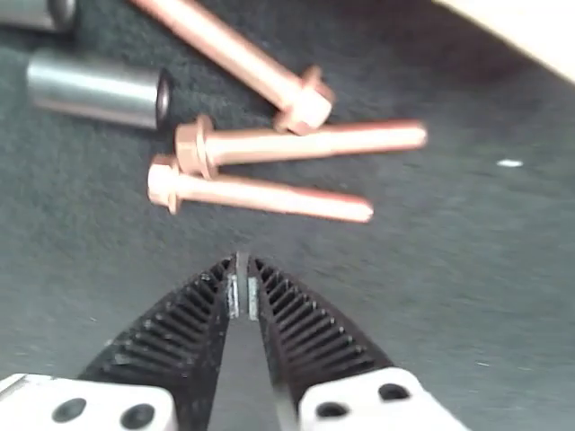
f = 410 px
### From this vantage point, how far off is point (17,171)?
The z-distance from the camera to point (17,171) is 0.157 m.

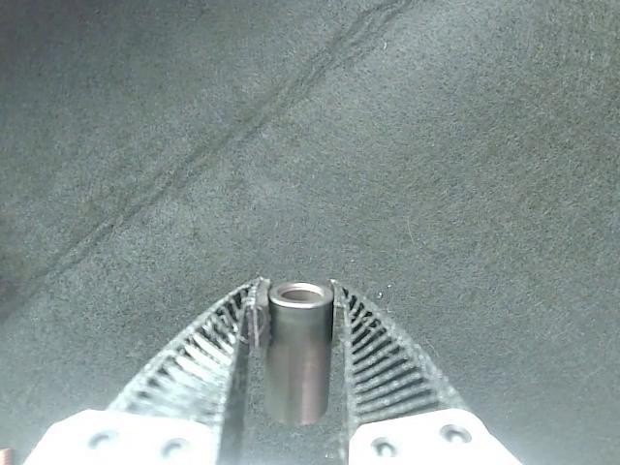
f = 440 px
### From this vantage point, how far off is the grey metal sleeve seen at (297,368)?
The z-distance from the camera to the grey metal sleeve seen at (297,368) is 0.128 m.

